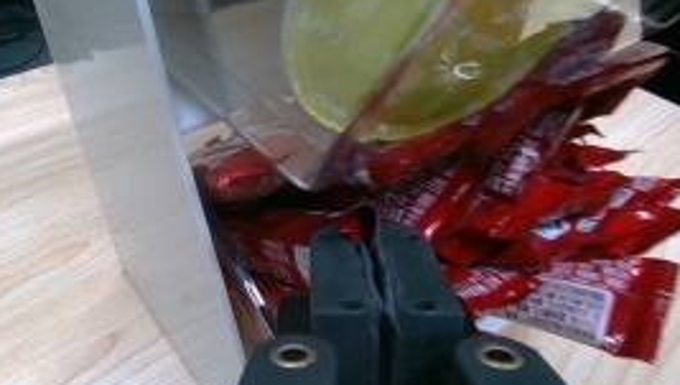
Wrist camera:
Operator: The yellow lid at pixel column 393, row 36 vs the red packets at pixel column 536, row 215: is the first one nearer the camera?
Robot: yes
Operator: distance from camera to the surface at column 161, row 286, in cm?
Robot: Its depth is about 18.6 cm.
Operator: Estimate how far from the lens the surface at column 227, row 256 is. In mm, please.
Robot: Depth: 128 mm.
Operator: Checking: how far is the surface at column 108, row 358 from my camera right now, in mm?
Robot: Looks like 211 mm.
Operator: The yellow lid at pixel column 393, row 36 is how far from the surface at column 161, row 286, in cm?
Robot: They're about 13.9 cm apart.
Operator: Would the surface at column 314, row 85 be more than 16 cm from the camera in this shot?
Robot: no
